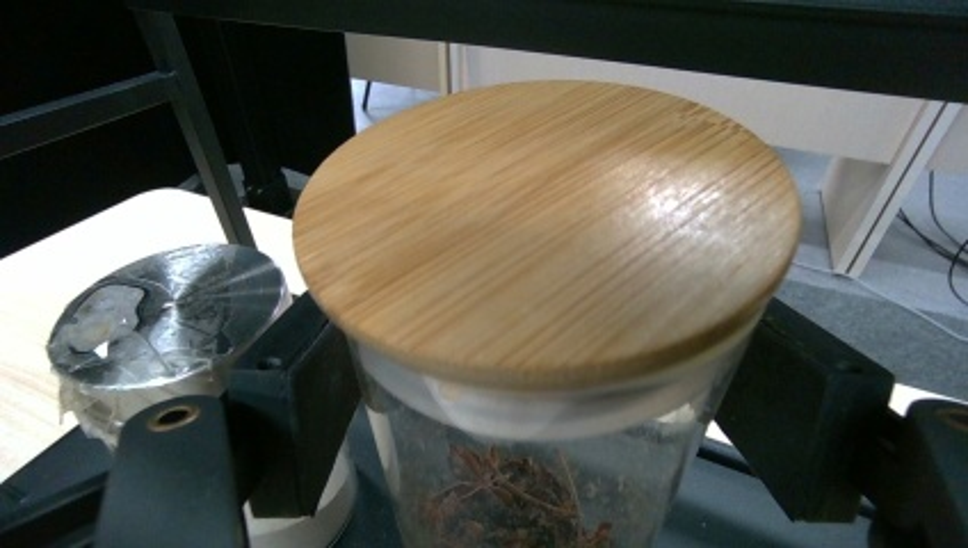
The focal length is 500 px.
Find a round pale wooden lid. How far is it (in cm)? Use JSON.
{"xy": [546, 231], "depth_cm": 5.1}
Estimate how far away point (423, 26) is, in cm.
15.2
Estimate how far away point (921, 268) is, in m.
1.403
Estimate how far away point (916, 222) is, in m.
1.562
